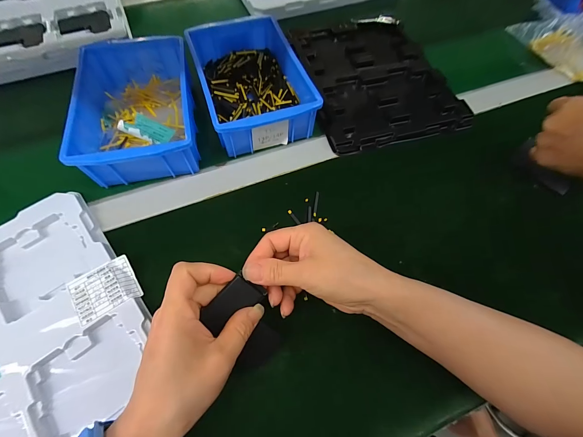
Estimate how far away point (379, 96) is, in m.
0.433
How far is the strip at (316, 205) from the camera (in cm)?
33.4
